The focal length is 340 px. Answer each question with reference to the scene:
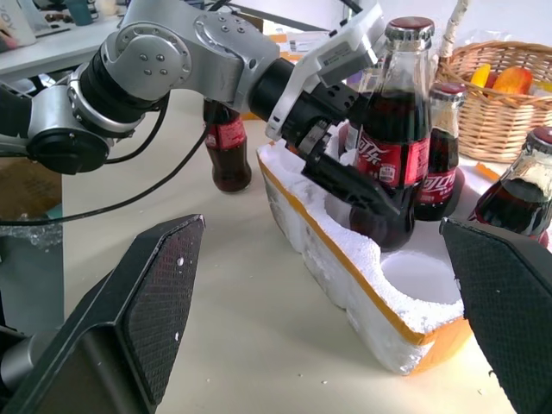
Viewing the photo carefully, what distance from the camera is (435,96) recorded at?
0.247 metres

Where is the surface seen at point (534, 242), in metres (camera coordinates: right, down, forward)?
(0.058, 0.008, 0.074)

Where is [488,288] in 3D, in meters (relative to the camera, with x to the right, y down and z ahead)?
(0.050, 0.019, 0.078)

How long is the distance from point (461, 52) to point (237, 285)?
502 millimetres

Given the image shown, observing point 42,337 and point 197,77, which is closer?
point 197,77

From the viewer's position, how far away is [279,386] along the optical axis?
0.281 m

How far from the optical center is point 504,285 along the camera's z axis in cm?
7.3

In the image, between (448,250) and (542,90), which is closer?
(448,250)

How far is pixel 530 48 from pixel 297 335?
1.758ft

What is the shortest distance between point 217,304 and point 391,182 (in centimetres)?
20.6

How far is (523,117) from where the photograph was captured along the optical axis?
0.431 m

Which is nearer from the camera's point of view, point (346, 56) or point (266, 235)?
point (346, 56)

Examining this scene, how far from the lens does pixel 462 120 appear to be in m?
0.456

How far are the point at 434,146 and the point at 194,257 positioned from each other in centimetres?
24.1

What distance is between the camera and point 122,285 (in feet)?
0.207

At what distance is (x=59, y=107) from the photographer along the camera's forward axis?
278mm

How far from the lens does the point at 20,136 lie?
0.280 m

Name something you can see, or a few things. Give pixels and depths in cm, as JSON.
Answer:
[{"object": "standing bottle", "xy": [392, 130], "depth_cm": 23.3}]
